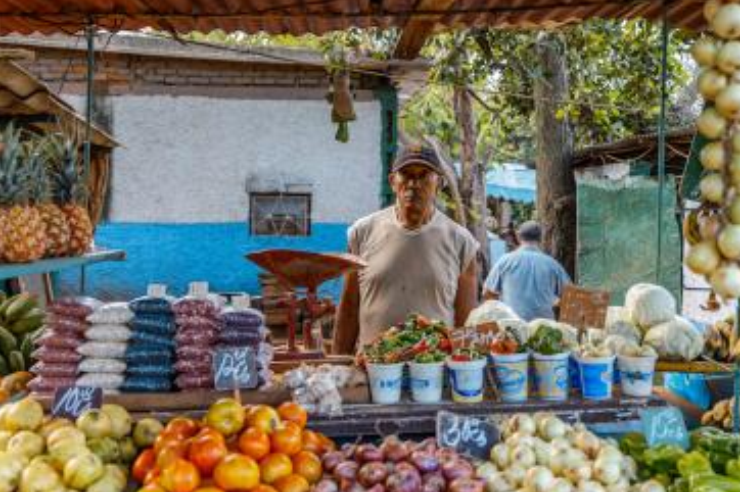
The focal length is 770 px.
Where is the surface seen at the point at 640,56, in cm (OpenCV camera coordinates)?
(355, -250, 997)

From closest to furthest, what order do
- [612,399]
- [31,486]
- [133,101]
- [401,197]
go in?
[31,486] < [612,399] < [401,197] < [133,101]

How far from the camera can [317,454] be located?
306 cm

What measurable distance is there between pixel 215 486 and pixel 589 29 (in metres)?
8.44

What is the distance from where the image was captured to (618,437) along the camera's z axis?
3.53 meters

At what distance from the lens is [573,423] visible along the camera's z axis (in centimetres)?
344

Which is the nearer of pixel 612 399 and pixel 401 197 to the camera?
pixel 612 399

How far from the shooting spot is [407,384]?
146 inches

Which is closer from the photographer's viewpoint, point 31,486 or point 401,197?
point 31,486

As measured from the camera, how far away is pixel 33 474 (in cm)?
272

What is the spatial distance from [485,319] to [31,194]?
269 centimetres

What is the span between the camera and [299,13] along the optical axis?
4.50 m

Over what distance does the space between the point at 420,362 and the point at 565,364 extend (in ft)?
2.18

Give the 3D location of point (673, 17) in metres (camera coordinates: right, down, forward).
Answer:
(1.89, -1.43, 4.71)

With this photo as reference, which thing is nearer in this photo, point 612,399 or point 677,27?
point 612,399

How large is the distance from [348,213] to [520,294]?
3.79 meters

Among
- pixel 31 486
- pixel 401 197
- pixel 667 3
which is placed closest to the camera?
pixel 31 486

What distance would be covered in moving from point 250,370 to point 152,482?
714 millimetres

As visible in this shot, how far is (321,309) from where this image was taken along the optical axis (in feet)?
25.7

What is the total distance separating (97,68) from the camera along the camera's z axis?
396 inches

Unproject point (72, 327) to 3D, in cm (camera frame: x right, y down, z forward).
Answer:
(-134, 36, 349)

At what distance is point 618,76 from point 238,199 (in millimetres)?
5490

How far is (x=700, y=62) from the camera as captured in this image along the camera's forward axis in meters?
2.35
